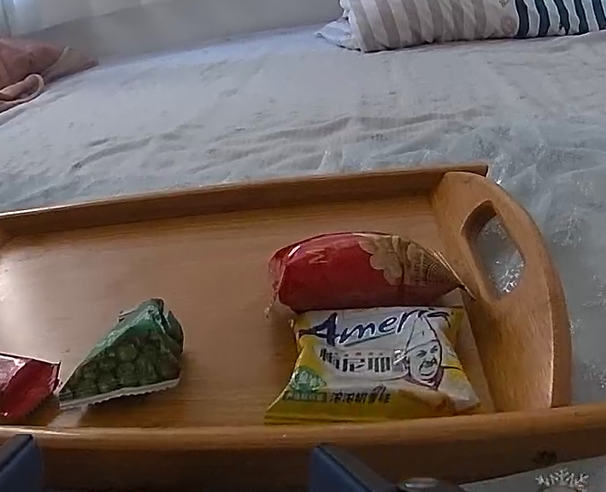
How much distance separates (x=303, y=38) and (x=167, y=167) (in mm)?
968

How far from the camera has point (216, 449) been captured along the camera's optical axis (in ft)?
0.620

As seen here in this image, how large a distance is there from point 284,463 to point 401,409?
42 mm

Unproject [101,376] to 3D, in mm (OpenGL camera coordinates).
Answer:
(-77, -50, -235)

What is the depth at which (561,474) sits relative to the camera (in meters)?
0.181

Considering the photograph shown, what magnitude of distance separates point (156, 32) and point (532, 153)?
1.461 m

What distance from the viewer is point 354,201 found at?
40.9 cm

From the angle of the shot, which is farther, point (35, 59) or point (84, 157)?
point (35, 59)

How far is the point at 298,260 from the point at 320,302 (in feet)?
0.063

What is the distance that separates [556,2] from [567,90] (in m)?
0.526

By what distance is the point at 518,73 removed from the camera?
2.687 feet

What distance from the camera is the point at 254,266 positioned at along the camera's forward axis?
342mm

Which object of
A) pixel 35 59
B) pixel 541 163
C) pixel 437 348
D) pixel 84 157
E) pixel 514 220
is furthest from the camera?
pixel 35 59

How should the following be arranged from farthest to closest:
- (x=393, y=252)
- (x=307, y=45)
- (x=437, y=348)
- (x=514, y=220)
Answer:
(x=307, y=45)
(x=514, y=220)
(x=393, y=252)
(x=437, y=348)

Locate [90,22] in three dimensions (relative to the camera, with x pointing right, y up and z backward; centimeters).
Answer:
(-57.7, 64.6, -166.3)

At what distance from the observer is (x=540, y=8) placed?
3.623 feet

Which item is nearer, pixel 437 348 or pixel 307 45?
pixel 437 348

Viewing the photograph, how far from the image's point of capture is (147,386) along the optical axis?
0.233 meters

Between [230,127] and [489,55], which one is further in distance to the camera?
[489,55]

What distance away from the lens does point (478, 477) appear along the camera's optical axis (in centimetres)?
18.5

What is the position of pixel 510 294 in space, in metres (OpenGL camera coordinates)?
(0.086, -0.018, -0.254)

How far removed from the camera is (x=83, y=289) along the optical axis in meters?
0.340
